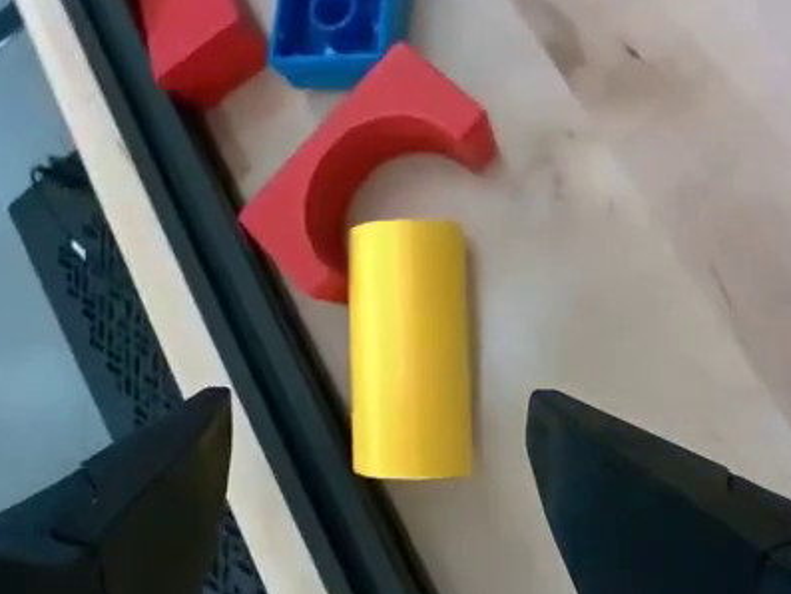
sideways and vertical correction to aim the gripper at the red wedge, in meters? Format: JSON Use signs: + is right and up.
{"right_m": -0.046, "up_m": 0.069}

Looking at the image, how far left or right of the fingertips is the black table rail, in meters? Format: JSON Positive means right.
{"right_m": -0.040}

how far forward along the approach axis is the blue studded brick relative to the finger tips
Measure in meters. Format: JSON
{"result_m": 0.094}

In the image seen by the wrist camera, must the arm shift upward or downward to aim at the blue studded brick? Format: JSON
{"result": "up"}

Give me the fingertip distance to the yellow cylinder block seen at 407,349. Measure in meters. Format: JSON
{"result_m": 0.042}

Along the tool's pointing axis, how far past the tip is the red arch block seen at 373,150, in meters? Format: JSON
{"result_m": 0.077}

